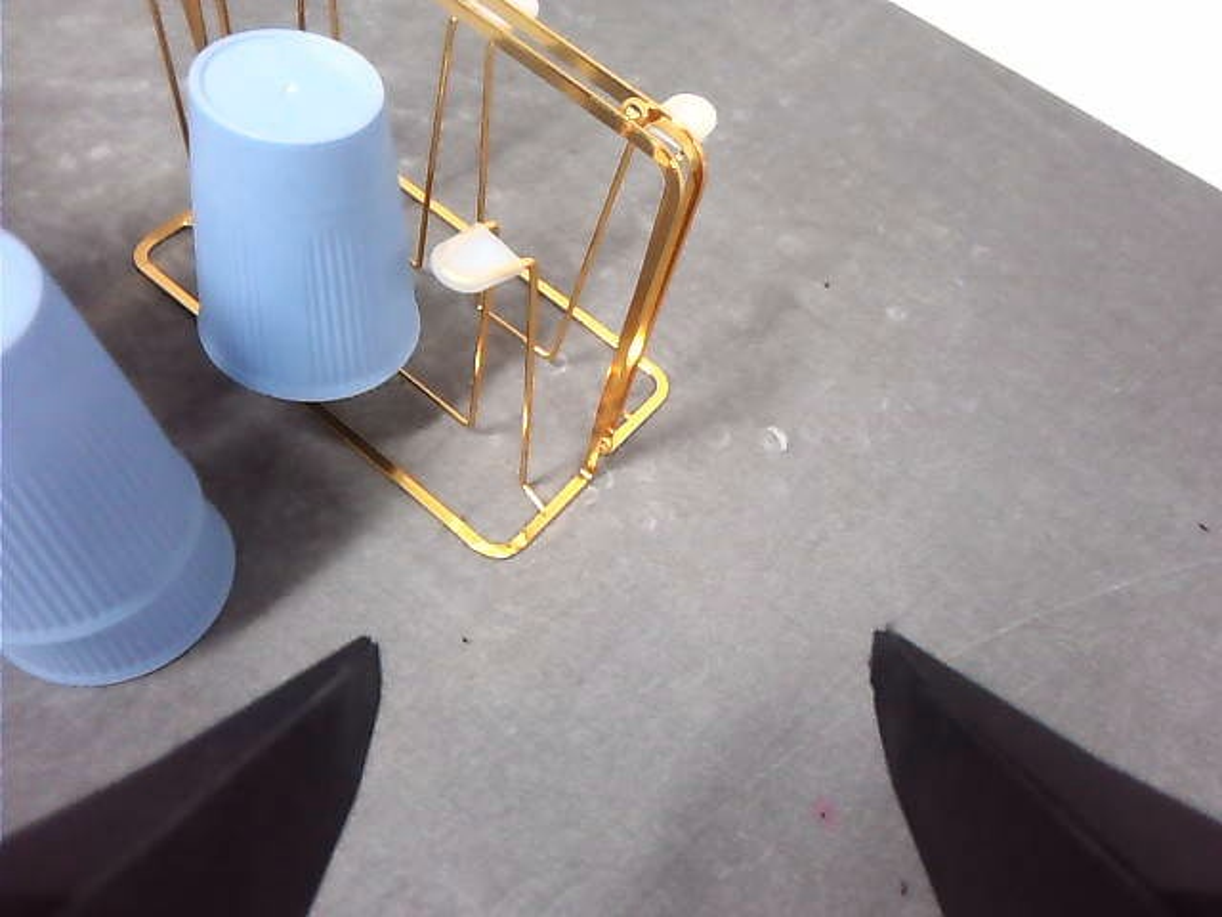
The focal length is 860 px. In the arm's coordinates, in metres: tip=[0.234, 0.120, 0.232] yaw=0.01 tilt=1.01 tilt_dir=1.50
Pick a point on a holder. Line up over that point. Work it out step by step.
Holder: at (472, 262)
Going straight down, the gripper lands at: (534, 912)
Offset right in the image ~ -0.039 m
Offset up in the image ~ 0.141 m
Image right, in the arm's axes = (cos(yaw), sin(yaw)) = (cos(0.01), sin(0.01)) = (1.000, 0.010)
Image up, in the arm's axes = (-sin(yaw), cos(yaw)) = (-0.010, 1.000)
Move = offset right * image right + offset up * image up = -0.039 * (1.000, 0.010) + 0.141 * (-0.010, 1.000) = (-0.040, 0.141) m
Goal = tip + move = (0.234, 0.120) + (-0.040, 0.141) = (0.194, 0.261) m
Length of the move = sqrt((-0.040)**2 + 0.141**2) = 0.147 m
Lined up before the move (within 0.02 m)? 0.147 >= 0.02, so no
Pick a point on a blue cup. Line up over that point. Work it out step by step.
Blue cup: at (308, 297)
Going straight down, the gripper lands at: (534, 912)
Offset right in the image ~ -0.095 m
Offset up in the image ~ 0.165 m
Image right, in the arm's axes = (cos(yaw), sin(yaw)) = (cos(0.01), sin(0.01)) = (1.000, 0.010)
Image up, in the arm's axes = (-sin(yaw), cos(yaw)) = (-0.010, 1.000)
Move = offset right * image right + offset up * image up = -0.095 * (1.000, 0.010) + 0.165 * (-0.010, 1.000) = (-0.097, 0.164) m
Goal = tip + move = (0.234, 0.120) + (-0.097, 0.164) = (0.137, 0.284) m
Length of the move = sqrt((-0.097)**2 + 0.164**2) = 0.191 m
Lined up before the move (within 0.02 m)? 0.191 >= 0.02, so no
